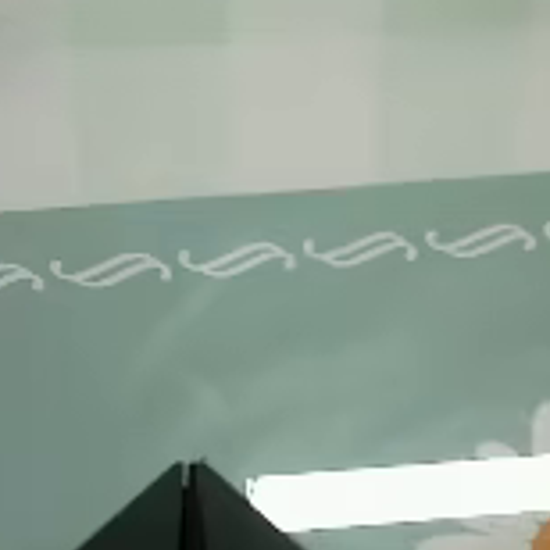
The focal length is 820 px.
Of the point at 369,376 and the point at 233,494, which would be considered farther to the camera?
the point at 369,376

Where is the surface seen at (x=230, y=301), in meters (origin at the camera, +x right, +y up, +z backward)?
(-0.014, -0.009, -0.264)

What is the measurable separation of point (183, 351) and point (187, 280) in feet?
0.08

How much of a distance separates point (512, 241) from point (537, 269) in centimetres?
1.5

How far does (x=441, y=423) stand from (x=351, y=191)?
9.2cm

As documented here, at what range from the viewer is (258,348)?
27.1cm

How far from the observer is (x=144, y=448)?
271 mm

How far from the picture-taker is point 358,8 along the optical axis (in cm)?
24.2

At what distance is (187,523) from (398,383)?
13.3 centimetres

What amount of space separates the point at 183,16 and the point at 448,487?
0.19 meters

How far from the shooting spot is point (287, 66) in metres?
0.25

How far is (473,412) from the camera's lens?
0.975 ft

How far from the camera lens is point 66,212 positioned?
243mm

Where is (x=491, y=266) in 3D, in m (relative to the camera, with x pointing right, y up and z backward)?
(0.071, 0.003, -0.281)

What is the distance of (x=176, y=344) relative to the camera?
0.26 metres

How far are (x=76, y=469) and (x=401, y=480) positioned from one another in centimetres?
11.7

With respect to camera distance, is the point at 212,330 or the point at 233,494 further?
the point at 212,330

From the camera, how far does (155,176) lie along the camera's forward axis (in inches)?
9.73

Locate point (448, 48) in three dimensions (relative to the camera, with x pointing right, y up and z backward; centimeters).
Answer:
(5.0, 6.6, -25.1)

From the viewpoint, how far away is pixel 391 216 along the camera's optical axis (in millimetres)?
267
